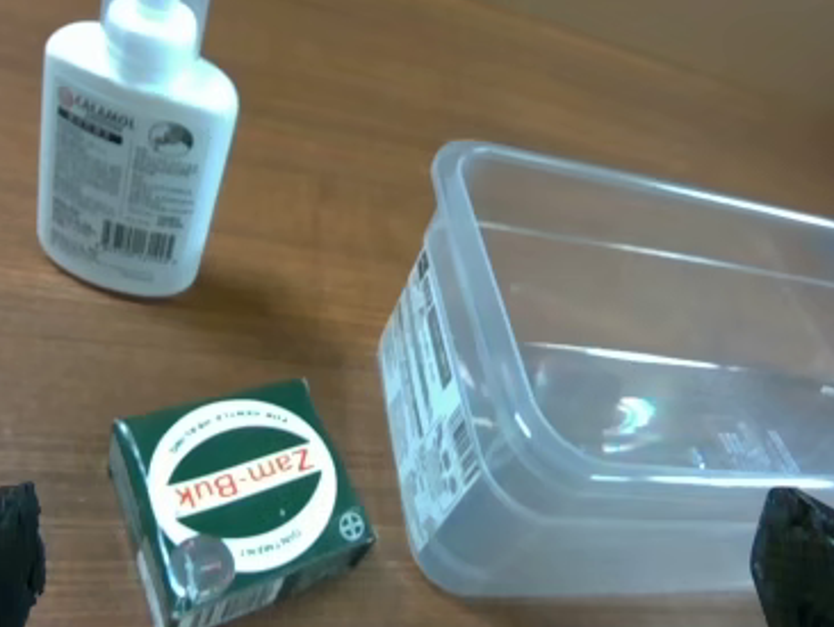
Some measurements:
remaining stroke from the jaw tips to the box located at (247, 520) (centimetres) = 8.6
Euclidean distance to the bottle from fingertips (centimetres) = 17.3
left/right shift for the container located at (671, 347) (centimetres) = right: 13.1
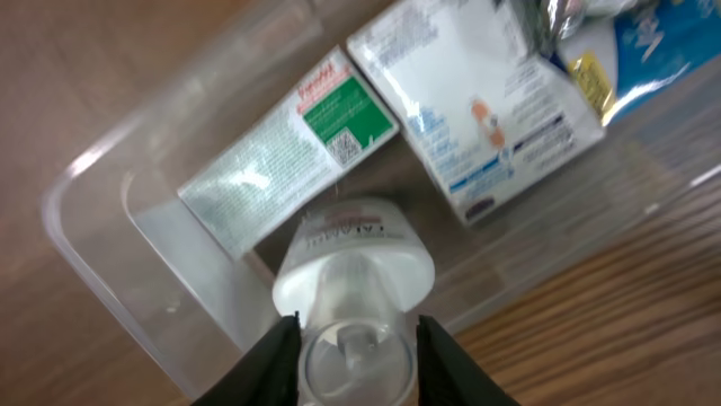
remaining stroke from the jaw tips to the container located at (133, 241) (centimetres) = 14.1
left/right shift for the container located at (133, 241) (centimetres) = left: 15.6
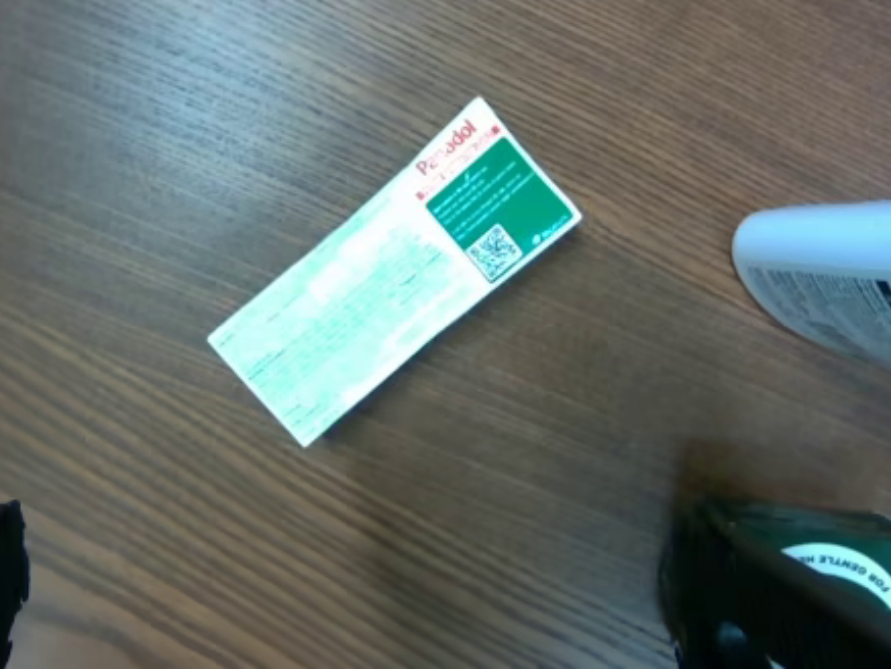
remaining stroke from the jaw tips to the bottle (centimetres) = 7.9
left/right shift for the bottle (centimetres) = right: 12.9
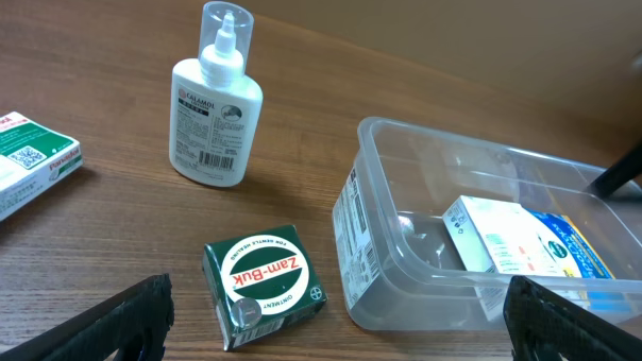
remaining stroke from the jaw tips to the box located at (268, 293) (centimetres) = 8.5
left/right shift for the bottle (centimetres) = left: 8.3
